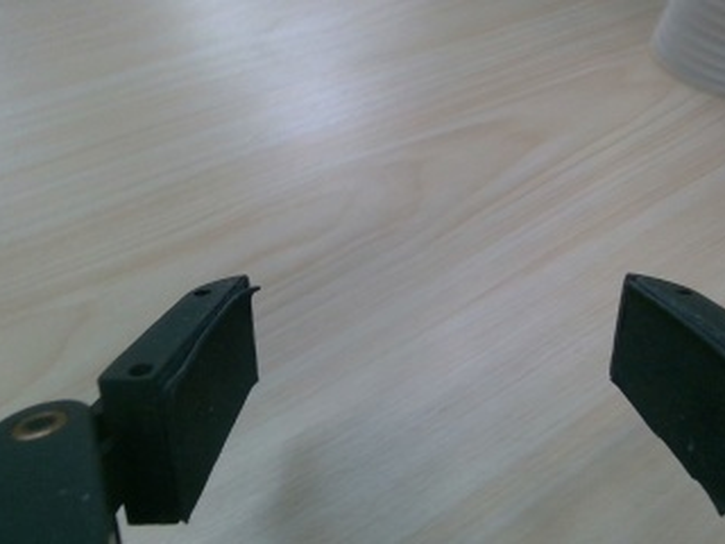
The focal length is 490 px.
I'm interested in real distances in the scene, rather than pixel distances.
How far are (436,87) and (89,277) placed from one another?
16.3 centimetres

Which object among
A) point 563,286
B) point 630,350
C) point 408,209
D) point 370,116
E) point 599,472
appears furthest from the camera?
point 370,116

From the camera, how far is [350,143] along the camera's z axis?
0.20m

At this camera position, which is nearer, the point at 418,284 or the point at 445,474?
the point at 445,474

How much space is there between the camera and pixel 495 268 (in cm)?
16.5

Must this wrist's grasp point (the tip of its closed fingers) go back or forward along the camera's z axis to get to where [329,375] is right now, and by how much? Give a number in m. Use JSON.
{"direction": "forward", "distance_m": 0.032}

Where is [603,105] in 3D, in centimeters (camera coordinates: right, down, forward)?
(10.9, -7.5, 21.6)

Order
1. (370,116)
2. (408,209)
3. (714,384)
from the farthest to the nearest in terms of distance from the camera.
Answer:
(370,116) → (408,209) → (714,384)

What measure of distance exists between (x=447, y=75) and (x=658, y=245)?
12.2 centimetres

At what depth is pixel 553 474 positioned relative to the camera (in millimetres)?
126

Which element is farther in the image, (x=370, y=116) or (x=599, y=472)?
(x=370, y=116)

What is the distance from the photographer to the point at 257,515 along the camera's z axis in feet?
0.41

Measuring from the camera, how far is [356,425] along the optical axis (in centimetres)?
13.6

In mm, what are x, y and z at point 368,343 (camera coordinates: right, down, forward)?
(2, 22, 151)

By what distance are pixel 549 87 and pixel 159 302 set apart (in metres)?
0.19

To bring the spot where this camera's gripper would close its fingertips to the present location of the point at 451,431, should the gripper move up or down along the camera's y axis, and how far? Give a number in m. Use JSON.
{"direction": "down", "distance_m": 0.036}

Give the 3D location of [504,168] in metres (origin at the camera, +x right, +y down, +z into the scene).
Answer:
(0.057, -0.041, 0.193)

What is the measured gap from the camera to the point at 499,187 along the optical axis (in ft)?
0.61

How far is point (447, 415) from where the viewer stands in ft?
0.45

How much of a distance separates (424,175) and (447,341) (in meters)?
0.07

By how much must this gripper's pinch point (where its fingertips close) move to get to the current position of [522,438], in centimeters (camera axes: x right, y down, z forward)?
(2.9, 3.8, 1.9)

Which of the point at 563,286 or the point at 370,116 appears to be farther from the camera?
the point at 370,116

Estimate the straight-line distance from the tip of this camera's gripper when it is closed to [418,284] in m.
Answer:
0.05

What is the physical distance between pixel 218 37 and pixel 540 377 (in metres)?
0.23

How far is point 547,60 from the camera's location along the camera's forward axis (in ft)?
0.78

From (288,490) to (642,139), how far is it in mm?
193

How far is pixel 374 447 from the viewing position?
13.2cm
